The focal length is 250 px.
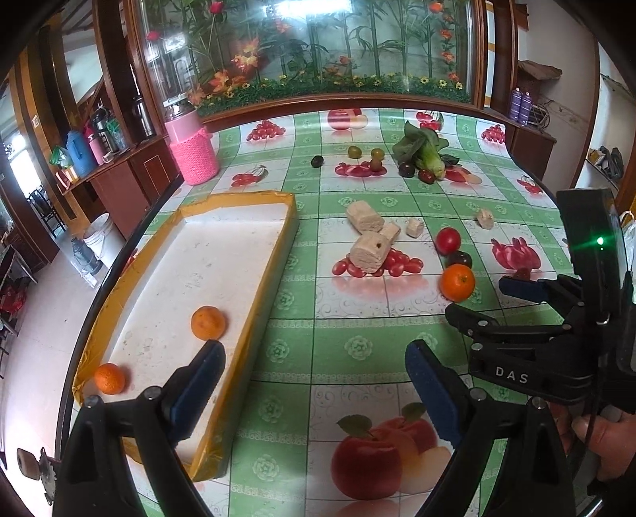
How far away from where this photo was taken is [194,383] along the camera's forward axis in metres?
0.077

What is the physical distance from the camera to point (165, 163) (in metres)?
1.131

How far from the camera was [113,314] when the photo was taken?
20.8 centimetres

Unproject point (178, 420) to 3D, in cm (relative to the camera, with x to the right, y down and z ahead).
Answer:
(-4.5, 4.8, 6.1)

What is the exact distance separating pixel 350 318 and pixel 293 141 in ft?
1.430

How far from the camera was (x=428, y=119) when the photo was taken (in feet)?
1.428

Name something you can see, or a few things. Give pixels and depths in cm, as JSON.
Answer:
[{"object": "tray", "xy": [254, 318], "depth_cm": 17.0}]

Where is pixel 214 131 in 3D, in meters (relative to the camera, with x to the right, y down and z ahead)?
(-0.521, -0.744, 1.045)

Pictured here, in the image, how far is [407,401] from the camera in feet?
0.520

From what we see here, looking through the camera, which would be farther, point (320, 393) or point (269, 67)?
point (269, 67)

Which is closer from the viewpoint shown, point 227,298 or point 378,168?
point 227,298

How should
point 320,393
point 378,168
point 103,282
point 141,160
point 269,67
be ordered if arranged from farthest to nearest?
1. point 141,160
2. point 269,67
3. point 378,168
4. point 103,282
5. point 320,393

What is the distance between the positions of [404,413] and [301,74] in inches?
53.56

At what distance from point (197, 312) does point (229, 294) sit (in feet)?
0.156

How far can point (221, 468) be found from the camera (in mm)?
126

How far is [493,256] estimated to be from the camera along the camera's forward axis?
0.778ft

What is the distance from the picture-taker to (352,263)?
251mm

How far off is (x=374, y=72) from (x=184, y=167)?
1.110 metres
